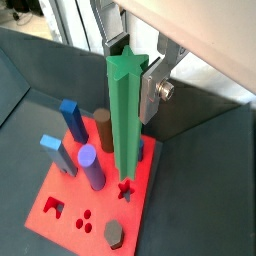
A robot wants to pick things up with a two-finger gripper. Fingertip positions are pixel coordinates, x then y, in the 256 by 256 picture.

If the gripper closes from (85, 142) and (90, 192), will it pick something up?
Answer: Yes

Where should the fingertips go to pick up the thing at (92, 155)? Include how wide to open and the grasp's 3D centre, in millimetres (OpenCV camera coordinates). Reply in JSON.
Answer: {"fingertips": [[78, 174], [103, 155]], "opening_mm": 54, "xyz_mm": [-64, 52, 295]}

